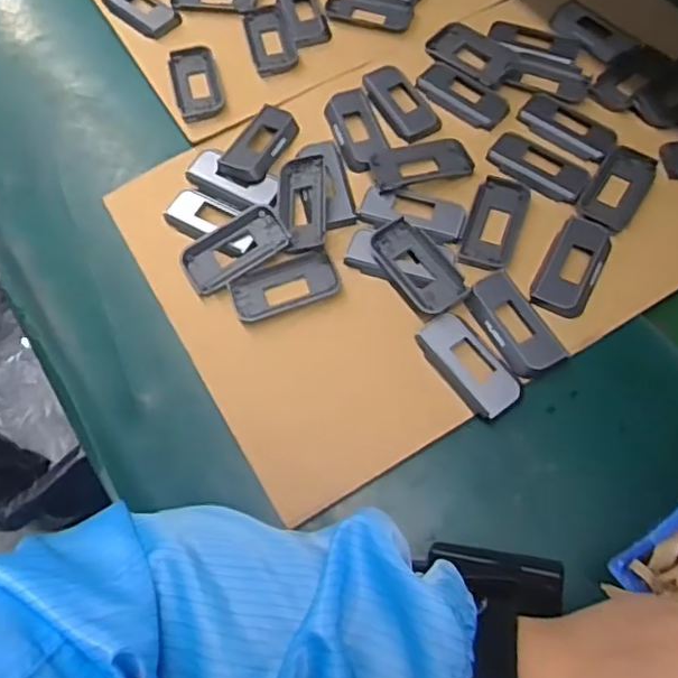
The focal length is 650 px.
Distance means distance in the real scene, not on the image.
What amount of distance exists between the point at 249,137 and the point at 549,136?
0.233m

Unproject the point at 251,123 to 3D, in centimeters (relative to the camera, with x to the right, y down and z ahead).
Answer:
(-6.9, -17.1, 51.8)

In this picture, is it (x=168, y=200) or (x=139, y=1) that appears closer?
(x=168, y=200)

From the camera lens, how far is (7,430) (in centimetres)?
69.4

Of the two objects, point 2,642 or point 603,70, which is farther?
point 603,70

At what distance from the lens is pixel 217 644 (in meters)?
0.298

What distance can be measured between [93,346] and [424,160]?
0.277 m

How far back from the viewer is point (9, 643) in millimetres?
247

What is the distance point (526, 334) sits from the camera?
0.427m

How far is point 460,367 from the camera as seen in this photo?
1.367 ft

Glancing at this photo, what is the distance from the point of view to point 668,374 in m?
0.409

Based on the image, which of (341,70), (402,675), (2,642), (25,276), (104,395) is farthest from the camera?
(341,70)

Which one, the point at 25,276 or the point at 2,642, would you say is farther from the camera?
the point at 25,276

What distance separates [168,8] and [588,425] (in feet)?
1.606

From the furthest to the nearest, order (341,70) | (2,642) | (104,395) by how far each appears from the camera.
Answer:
(341,70) > (104,395) > (2,642)

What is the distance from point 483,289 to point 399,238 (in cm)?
6.9

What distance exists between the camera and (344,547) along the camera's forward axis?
30.9cm

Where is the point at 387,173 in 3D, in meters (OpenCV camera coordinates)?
(0.036, -0.123, 0.483)

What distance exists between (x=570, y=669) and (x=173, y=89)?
1.591ft

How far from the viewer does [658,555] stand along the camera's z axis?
342mm

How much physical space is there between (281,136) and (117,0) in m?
0.220

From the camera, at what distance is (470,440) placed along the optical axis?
16.12 inches

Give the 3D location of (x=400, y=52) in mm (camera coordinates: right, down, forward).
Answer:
(51, -239, 543)
